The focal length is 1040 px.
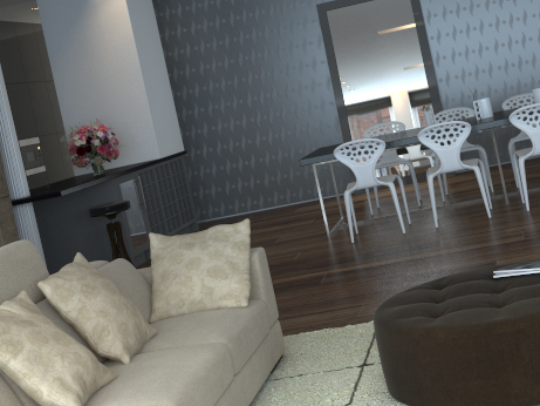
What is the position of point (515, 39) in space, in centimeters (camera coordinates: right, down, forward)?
(284, -189, 1188)

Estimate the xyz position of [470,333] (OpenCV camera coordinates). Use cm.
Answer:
(72, 47, 380)

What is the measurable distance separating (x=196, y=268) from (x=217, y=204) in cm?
788

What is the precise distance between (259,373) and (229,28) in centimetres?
831

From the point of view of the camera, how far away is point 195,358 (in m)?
4.09

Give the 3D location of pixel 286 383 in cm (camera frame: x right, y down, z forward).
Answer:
(8, 82, 484)

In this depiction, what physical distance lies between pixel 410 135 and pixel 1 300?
5.74 meters

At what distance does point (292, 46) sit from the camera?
12394 millimetres

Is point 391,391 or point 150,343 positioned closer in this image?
point 391,391

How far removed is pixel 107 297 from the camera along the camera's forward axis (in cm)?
432

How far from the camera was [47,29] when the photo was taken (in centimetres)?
1105

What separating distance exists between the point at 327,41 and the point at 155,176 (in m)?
2.83

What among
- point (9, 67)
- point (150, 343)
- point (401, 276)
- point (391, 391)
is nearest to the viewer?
point (391, 391)

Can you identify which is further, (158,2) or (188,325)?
(158,2)

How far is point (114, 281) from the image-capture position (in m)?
4.89

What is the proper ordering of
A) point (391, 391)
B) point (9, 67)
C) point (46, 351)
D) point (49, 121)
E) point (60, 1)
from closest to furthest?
point (46, 351), point (391, 391), point (60, 1), point (9, 67), point (49, 121)

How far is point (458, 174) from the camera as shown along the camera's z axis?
12049mm

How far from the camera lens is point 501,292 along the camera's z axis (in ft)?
14.1

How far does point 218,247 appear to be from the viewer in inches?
199

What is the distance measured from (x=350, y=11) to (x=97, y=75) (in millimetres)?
3157

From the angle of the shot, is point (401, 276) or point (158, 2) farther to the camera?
point (158, 2)

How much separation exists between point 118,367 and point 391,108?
8412 mm

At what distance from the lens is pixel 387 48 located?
476 inches
